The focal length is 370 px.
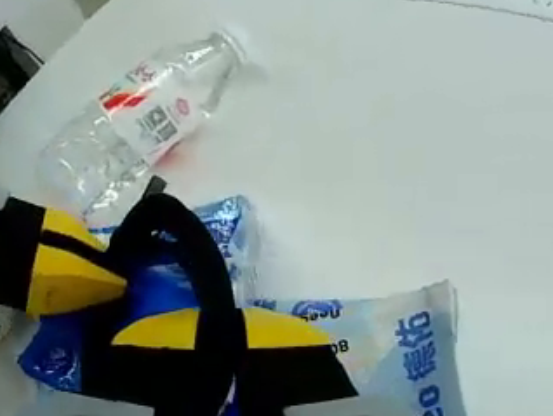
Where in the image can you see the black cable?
(179, 232)

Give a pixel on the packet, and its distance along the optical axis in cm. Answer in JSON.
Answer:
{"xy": [392, 357], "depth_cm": 13.8}

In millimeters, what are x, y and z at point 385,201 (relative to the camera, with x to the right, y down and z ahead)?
(57, -2, 186)

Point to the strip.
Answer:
[541,7]

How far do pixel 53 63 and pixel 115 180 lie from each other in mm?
329

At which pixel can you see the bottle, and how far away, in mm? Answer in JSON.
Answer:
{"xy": [138, 122], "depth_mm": 206}

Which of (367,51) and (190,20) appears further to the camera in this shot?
(190,20)

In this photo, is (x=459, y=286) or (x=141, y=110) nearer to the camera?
(x=459, y=286)

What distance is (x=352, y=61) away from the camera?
242 millimetres

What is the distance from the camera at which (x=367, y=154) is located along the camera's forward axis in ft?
0.66

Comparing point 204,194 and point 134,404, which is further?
point 204,194

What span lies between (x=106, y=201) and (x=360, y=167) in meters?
0.17

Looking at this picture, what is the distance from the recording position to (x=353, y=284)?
17.0 centimetres

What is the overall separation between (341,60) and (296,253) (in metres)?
0.14

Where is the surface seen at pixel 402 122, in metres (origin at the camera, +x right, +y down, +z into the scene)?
(0.076, -0.047, 0.205)

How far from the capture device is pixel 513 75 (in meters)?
0.19

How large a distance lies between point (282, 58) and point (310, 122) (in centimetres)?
7.4

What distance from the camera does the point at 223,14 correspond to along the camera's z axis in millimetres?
328

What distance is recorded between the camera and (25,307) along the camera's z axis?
12.0cm

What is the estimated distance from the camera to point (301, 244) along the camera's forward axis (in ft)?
0.61

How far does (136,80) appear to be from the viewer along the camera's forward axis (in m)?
0.21
